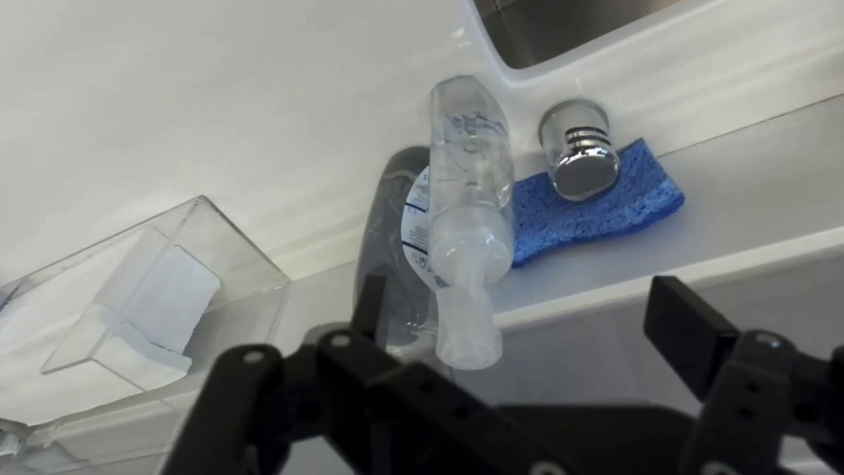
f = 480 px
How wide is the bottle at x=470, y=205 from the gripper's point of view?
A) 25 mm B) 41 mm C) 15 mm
B)
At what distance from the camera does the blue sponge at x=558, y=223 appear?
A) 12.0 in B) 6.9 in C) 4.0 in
A)
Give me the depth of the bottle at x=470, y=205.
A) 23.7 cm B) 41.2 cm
A)
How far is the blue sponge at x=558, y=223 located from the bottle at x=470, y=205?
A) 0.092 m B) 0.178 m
A)
